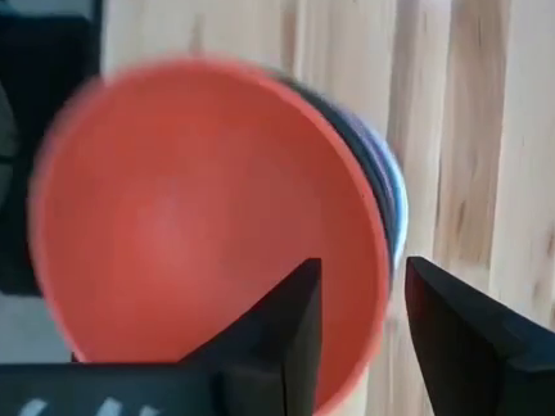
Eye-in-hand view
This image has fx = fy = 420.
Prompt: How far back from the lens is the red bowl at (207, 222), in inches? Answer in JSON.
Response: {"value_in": 7.9}

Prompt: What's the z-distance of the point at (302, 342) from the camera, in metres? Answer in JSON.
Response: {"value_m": 0.072}

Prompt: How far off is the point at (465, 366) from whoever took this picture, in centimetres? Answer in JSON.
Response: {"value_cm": 6.7}

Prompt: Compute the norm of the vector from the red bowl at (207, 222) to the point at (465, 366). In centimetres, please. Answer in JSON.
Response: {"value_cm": 15.0}

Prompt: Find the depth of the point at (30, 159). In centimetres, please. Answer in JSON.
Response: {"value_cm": 78.3}

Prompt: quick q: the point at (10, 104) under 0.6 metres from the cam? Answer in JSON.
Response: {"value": false}

